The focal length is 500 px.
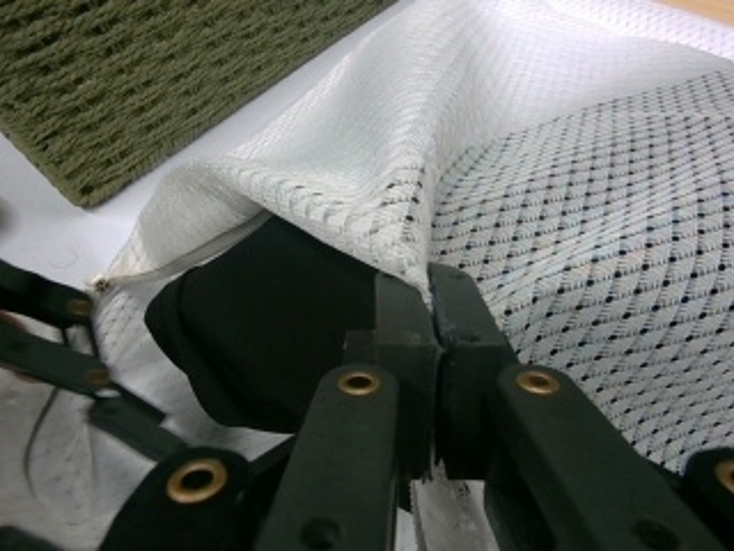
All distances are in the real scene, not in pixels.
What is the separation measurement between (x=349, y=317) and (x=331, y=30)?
0.296 m

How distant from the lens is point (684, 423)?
0.138 metres

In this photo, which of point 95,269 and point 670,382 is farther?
point 95,269

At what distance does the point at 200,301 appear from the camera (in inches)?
6.71

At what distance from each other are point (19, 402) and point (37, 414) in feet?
0.041

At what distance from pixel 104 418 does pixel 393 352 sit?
0.132 m

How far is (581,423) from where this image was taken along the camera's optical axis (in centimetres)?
6.2

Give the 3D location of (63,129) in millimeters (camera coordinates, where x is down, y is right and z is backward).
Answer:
(-78, -161, -266)

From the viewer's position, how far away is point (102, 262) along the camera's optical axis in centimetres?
27.4

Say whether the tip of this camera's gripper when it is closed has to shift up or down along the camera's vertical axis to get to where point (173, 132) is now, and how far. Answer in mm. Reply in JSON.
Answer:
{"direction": "up", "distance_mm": 95}

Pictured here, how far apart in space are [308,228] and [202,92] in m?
0.220

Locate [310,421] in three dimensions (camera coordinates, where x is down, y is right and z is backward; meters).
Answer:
(0.018, -0.007, -0.063)

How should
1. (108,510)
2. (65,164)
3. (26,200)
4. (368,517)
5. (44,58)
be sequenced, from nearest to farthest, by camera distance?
(368,517)
(108,510)
(44,58)
(65,164)
(26,200)

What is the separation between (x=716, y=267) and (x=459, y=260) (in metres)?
0.067

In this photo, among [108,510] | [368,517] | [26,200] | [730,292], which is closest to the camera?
[368,517]

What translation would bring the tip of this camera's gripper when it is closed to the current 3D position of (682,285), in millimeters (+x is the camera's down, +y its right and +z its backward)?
(-4, 73, -18)

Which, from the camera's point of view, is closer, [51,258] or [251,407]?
[251,407]

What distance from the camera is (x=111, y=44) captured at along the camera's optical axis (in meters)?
0.260

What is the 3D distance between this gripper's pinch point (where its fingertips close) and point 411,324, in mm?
29

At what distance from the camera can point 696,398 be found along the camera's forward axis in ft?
0.436

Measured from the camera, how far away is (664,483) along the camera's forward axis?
52 millimetres

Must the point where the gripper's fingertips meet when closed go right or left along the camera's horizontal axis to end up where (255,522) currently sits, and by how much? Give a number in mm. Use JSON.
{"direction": "left", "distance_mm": 24}

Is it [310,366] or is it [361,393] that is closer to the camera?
[361,393]

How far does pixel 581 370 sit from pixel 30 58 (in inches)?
10.81

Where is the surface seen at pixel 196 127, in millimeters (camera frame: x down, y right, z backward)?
(-95, -109, -321)

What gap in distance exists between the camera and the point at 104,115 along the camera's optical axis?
0.907ft

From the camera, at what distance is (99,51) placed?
0.845 feet
